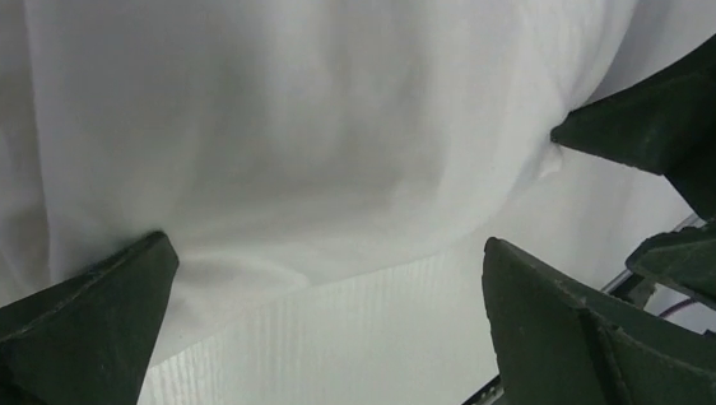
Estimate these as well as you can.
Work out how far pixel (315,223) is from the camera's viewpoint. 17.0 cm or so.
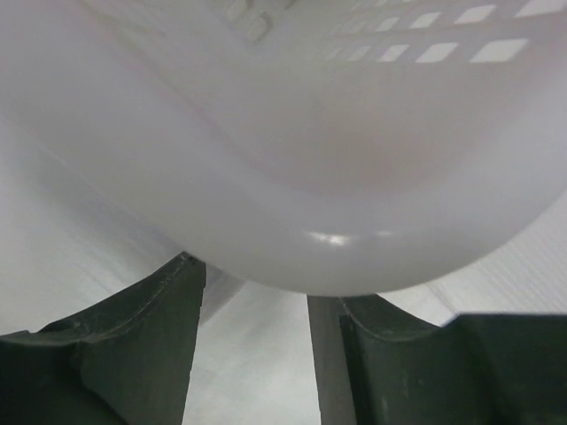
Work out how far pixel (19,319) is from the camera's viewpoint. 14.0 cm or so.
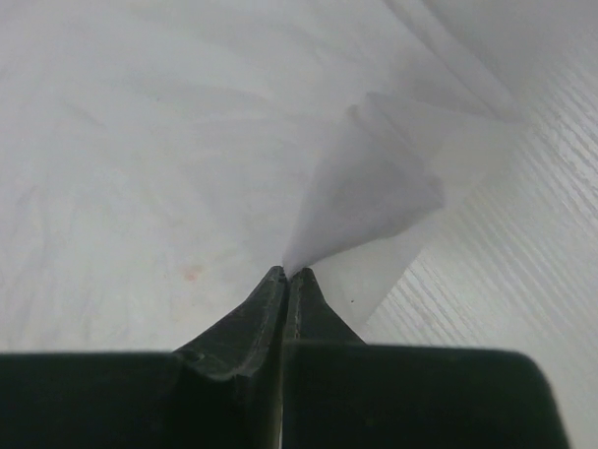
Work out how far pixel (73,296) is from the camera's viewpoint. 29.4 cm or so.
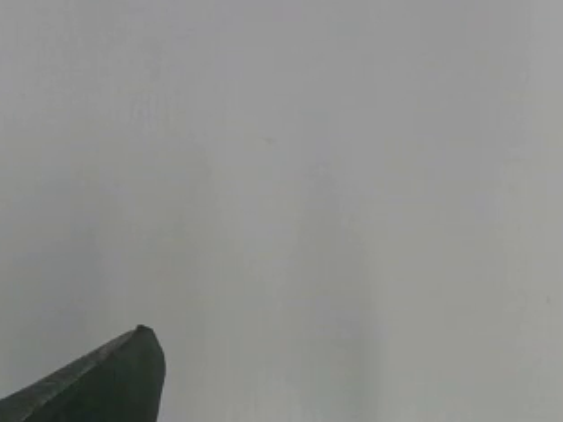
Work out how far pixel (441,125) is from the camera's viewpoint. 37.1 cm or so.
